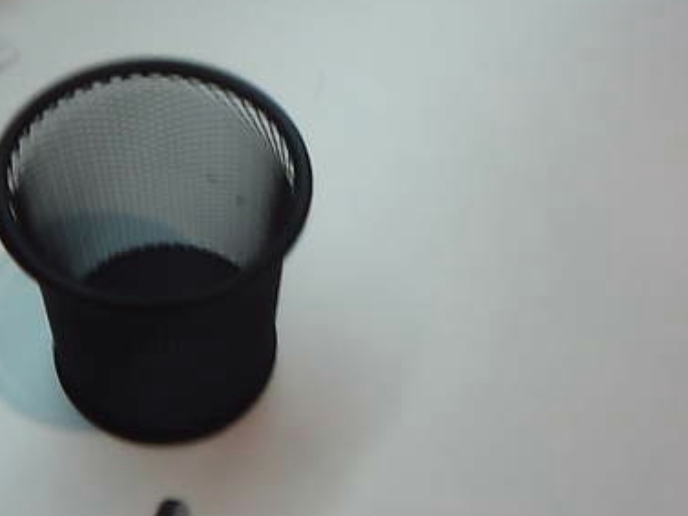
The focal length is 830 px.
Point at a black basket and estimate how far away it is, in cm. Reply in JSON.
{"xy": [150, 179], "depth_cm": 29.4}
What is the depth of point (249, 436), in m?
0.295
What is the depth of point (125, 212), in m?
0.307
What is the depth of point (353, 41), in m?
0.407
